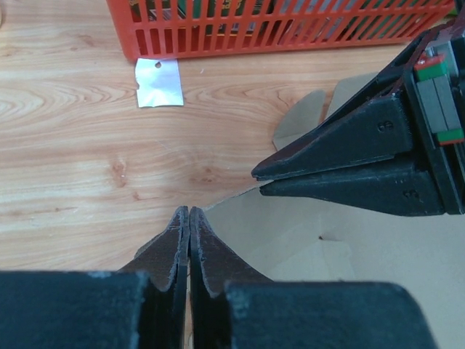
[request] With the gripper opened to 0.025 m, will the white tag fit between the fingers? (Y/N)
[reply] N
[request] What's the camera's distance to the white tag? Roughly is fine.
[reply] It's about 0.36 m away.
